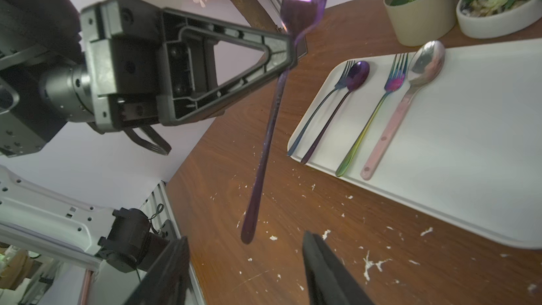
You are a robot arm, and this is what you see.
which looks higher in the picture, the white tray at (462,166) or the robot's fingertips the white tray at (462,166)
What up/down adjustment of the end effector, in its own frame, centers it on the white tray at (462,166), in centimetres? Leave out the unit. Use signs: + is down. 5.0
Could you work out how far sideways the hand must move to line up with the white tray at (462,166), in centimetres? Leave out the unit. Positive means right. 22.7
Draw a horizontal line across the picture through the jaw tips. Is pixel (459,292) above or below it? below
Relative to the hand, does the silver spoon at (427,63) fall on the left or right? right
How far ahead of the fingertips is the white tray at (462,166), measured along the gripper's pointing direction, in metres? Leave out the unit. 0.124
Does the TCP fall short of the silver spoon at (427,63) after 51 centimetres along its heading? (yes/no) no
